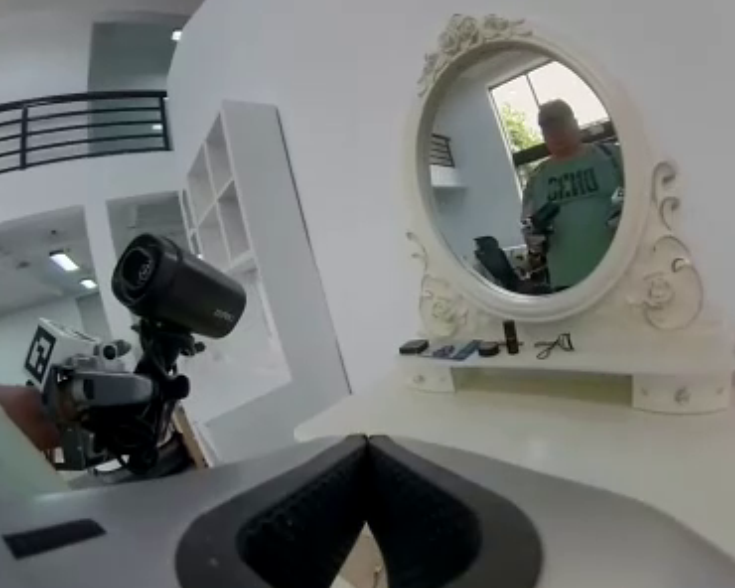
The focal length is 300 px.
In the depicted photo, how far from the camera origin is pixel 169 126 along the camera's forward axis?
111.61 inches

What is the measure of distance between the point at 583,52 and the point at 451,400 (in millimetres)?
787

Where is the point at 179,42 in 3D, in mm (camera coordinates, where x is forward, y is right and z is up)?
(2120, -1821, 2454)

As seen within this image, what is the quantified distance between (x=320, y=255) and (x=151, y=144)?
10.219ft

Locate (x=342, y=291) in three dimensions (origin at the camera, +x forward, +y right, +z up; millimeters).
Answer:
(1173, -97, 12)

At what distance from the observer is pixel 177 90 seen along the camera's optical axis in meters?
2.336

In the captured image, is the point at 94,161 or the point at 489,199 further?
the point at 94,161

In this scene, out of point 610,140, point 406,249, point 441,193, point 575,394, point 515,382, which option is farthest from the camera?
point 406,249

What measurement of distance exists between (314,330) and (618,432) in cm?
105.7

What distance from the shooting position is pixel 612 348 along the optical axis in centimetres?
47.6

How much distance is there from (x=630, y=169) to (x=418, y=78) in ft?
1.823

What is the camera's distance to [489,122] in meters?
0.617

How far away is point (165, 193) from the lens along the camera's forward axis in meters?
2.734

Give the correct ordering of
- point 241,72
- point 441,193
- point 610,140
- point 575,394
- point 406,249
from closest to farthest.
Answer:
point 610,140, point 575,394, point 441,193, point 406,249, point 241,72

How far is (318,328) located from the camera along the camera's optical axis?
124.3cm

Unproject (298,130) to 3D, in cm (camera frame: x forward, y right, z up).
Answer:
(112.0, -27.8, 66.9)

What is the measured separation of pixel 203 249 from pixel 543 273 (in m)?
1.645

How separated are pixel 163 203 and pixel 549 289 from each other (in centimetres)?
366.4

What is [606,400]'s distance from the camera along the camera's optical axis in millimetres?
473

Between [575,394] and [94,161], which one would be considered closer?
[575,394]

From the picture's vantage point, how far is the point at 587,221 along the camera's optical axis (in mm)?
525

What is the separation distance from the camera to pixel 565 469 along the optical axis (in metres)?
0.364

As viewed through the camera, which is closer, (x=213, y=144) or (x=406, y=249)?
(x=406, y=249)
